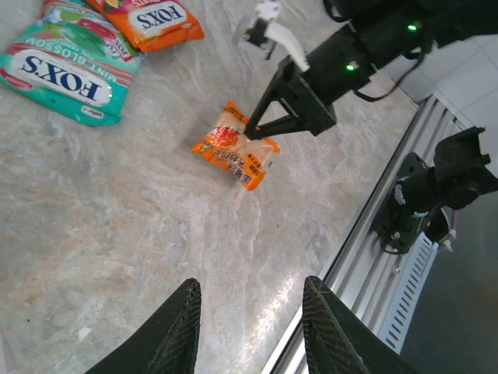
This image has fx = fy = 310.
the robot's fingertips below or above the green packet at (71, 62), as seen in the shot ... below
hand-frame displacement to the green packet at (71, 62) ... 8 inches left, then 2 inches up, then 11 inches forward
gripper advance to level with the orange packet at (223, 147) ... 11 inches
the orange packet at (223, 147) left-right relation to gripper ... left
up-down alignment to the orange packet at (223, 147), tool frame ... 2 inches down
